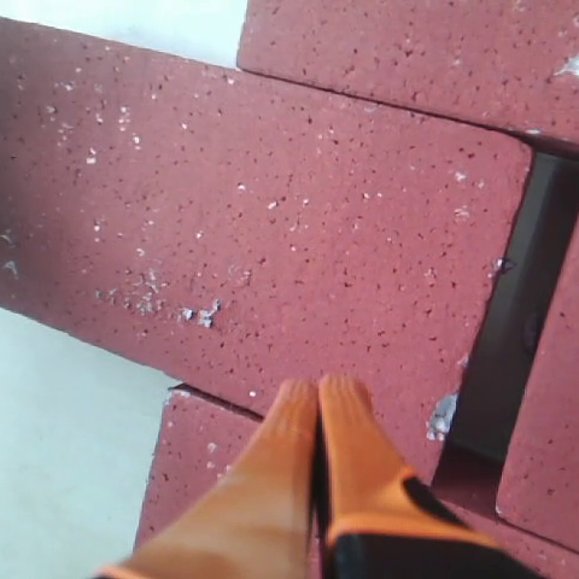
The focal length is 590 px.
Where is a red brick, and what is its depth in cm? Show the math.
Position in the image: (343, 223)
Edge pixels: (163, 369), (257, 76)
Span in pixels = sqrt((257 - 163)**2 + (369 - 76)**2) = 308 px
Physical span ~ 11.7 cm
Depth = focal length * physical span / span in pixels = 590 * 11.7 / 308 = 22.4 cm
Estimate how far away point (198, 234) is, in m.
0.225
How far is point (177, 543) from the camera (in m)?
0.064
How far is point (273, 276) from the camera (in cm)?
21.6
